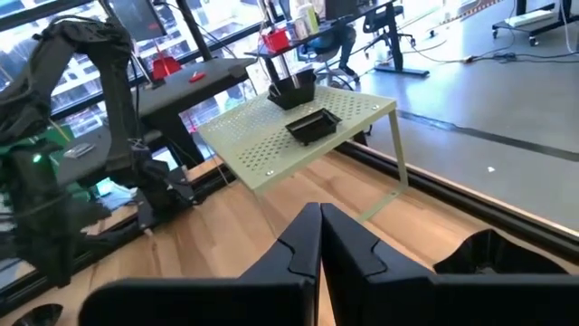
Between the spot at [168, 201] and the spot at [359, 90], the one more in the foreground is the spot at [168, 201].
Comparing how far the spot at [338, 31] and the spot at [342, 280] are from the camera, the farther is the spot at [338, 31].
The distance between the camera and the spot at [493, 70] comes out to 256 cm.
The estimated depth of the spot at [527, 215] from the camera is 34 cm.
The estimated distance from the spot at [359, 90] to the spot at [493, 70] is 123 cm.
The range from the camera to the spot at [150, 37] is 106 cm.
